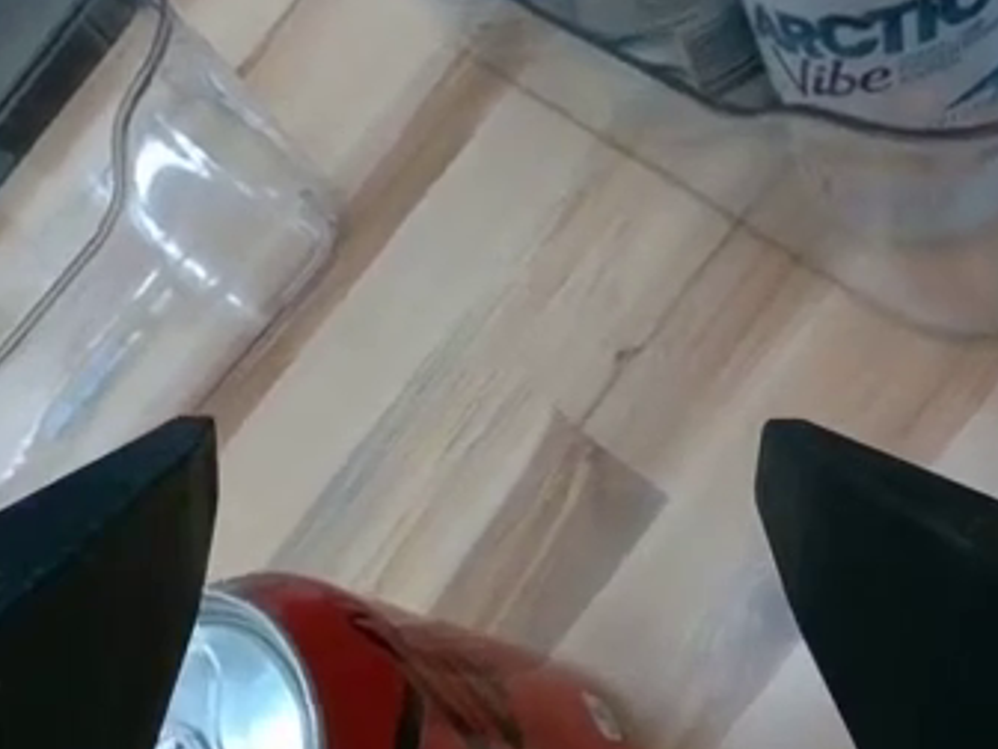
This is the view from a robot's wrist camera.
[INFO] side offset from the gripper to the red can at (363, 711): left: 0.6 inches
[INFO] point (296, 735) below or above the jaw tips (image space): below
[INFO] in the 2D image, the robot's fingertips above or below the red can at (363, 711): above
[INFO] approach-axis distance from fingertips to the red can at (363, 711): 0.6 inches
